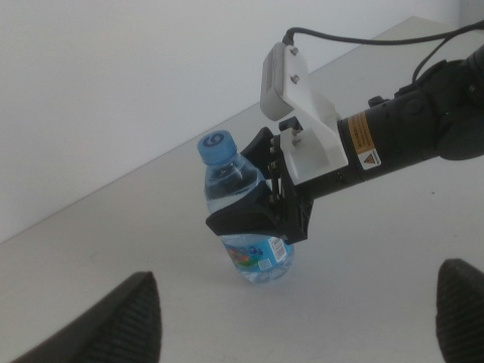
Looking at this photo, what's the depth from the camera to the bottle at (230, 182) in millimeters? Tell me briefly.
Maybe 396 mm.

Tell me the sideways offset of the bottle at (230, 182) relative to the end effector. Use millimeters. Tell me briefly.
54 mm left, more or less.

